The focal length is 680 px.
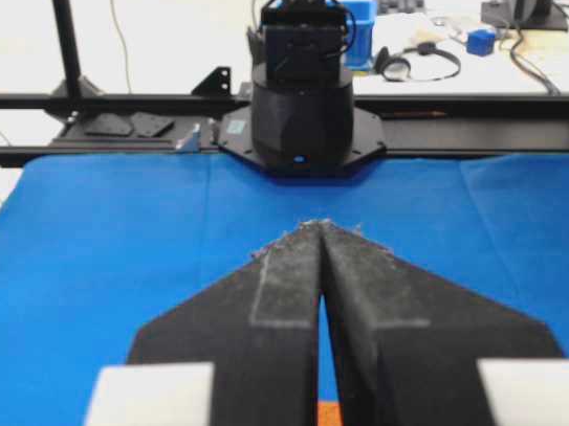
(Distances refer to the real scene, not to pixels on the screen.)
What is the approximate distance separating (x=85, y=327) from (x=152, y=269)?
85mm

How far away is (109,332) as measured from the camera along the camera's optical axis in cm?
52.6

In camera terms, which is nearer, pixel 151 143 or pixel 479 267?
pixel 479 267

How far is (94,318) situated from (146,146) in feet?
1.034

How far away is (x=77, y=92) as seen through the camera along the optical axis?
899 mm

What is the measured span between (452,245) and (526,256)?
0.068 metres

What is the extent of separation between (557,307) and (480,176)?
0.225 meters

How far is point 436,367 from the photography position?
0.077 m

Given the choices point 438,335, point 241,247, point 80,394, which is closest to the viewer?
point 438,335

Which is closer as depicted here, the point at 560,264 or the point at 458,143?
the point at 560,264

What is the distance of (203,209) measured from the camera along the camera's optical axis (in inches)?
26.86

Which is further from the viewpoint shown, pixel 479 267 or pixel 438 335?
pixel 479 267

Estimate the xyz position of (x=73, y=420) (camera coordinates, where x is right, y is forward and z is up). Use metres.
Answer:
(-0.140, 0.452, -0.138)

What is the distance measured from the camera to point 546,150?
824 millimetres

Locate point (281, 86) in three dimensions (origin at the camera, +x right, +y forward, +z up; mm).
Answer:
(-3, 692, 129)

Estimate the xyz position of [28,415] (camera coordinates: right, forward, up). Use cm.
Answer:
(-17.1, 45.5, -13.5)

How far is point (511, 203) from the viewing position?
2.322 ft

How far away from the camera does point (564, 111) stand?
0.906 m

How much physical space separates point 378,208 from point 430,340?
0.618 metres

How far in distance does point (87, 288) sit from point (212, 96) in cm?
40.6

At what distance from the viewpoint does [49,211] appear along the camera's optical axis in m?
0.672

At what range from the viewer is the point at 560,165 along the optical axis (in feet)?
2.565

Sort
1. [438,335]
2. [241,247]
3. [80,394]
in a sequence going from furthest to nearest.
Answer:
[241,247], [80,394], [438,335]
